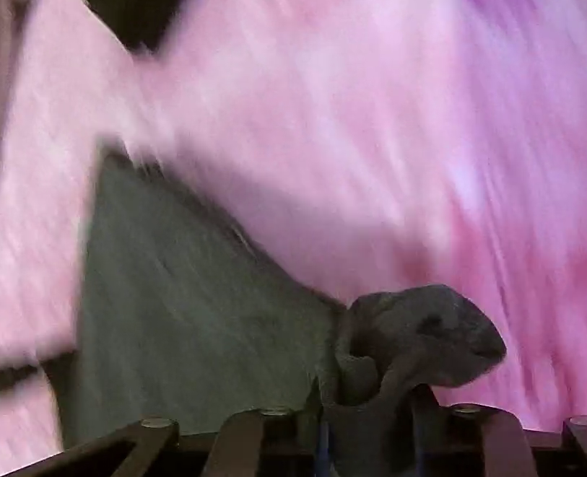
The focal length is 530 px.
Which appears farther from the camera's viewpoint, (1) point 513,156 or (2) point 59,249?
(2) point 59,249

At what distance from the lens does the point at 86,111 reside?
21.75 inches

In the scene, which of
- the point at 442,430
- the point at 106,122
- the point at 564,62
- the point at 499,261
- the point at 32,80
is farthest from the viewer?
the point at 32,80

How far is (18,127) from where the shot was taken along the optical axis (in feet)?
2.506

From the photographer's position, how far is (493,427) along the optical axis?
84mm

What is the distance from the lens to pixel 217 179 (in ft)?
1.125

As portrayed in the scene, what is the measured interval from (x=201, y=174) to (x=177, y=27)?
0.156 m

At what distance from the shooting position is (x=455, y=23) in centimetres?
23.5

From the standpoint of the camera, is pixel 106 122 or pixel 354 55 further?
pixel 106 122

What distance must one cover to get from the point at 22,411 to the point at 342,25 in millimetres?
570

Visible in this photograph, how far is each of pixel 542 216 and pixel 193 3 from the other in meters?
0.324

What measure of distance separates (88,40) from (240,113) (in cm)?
38.4

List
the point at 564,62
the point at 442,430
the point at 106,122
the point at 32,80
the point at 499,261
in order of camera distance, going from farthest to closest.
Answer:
the point at 32,80, the point at 106,122, the point at 564,62, the point at 499,261, the point at 442,430

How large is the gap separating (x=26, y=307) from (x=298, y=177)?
461mm

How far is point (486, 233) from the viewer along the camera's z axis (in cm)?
22.2

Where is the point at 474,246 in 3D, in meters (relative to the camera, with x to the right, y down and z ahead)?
(0.076, 0.003, 0.217)

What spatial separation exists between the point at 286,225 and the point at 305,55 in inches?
4.00

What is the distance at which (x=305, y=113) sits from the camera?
294 mm

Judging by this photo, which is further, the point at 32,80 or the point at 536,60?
the point at 32,80

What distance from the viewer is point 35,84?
74.7 cm

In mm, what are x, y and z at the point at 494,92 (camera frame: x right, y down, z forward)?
(97, -72, 243)

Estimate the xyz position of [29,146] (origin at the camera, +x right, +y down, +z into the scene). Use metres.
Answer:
(-0.376, -0.130, 0.694)

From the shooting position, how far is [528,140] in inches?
10.04
